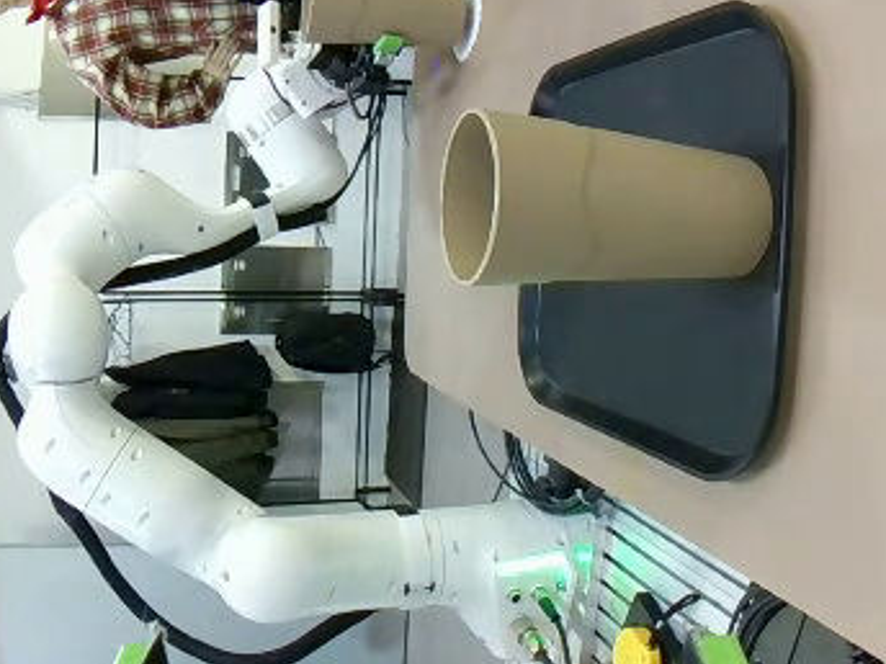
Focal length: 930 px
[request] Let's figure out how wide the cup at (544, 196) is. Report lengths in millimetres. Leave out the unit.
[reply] 72
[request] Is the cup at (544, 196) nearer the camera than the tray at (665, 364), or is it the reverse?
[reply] cup
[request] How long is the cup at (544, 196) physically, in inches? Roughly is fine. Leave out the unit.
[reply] 7
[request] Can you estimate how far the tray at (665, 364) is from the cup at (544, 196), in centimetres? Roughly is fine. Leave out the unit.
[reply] 20
